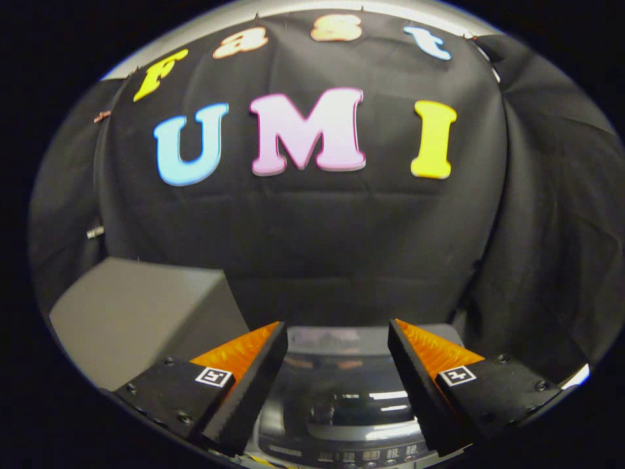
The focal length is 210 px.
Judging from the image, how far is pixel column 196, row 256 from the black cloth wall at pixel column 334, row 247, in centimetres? 50.8 centimetres
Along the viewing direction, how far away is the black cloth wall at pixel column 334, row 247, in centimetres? 65.4 centimetres
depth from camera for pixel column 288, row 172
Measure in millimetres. 577 millimetres
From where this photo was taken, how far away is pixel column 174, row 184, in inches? 23.9 inches
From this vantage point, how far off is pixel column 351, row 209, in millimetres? 602 millimetres
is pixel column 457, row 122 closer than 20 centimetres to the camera nope
